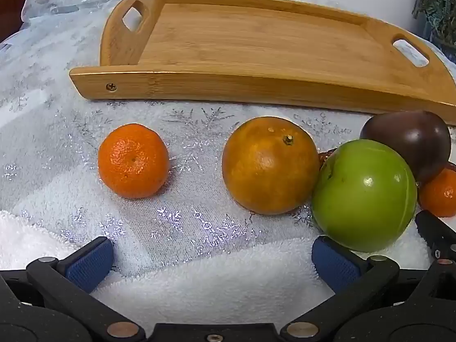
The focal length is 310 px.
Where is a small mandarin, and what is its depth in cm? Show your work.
Location: (133, 160)
Edges: (133, 123), (133, 198)
Span in the image = 198 - 123 = 75 px
Physical span: about 4.1 cm
Depth = focal length * physical span / span in the image = 310 * 4.1 / 75 = 16.9 cm
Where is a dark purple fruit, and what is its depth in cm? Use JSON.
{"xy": [409, 142], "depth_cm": 15.2}
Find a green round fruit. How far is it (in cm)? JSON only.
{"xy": [364, 194], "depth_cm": 13.0}
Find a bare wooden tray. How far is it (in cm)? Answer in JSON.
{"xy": [257, 44], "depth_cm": 29.8}
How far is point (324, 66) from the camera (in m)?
0.28
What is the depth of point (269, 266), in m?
0.14
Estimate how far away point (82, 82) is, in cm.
21.0
